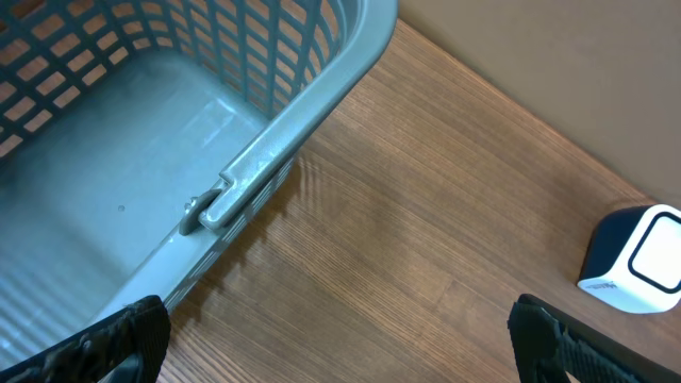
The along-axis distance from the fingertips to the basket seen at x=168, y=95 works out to 13.5 in.
